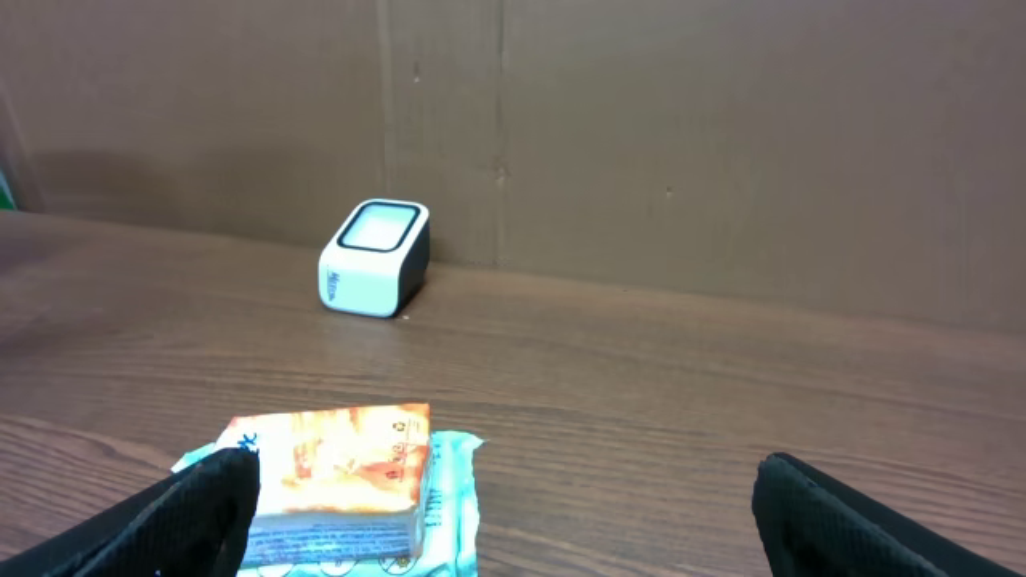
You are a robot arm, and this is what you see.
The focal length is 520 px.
Query: How about the white barcode scanner, does it exceed 20 centimeters across? True or false?
Result: False.
Query: What's the camera's distance to the white barcode scanner? Report lengths in cm. Number only.
Result: 52.2
